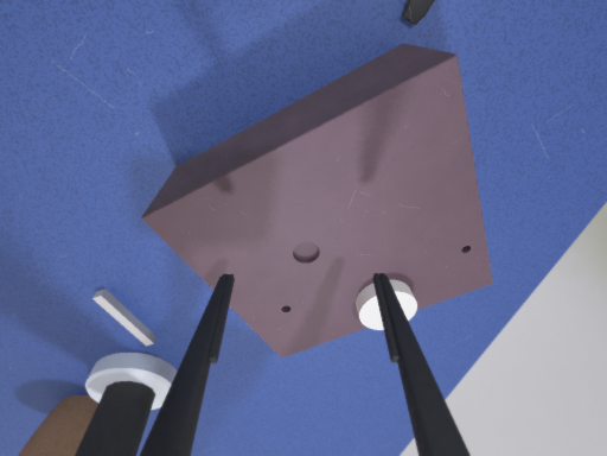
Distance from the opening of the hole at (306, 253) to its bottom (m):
0.004 m
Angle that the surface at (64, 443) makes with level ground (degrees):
85°
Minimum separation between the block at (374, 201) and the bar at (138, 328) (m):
0.127 m
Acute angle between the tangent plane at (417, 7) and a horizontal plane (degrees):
4°
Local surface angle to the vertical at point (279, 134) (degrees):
0°
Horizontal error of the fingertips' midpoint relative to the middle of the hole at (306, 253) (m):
0.020 m
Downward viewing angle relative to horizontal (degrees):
55°
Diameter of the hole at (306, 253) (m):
0.016 m
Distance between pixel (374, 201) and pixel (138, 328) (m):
0.256 m
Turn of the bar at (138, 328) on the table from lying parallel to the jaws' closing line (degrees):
72°
